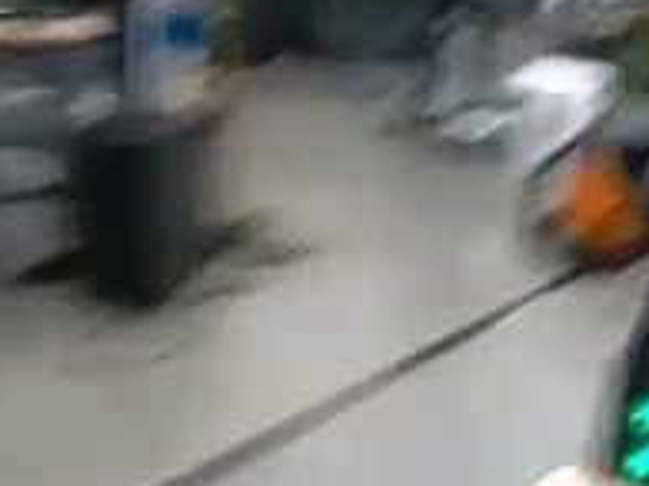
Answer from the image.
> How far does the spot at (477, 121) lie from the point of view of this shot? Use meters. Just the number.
6.19
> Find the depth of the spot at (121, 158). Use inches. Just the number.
145
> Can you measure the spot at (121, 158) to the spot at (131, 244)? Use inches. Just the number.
11
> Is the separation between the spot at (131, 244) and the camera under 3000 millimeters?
no
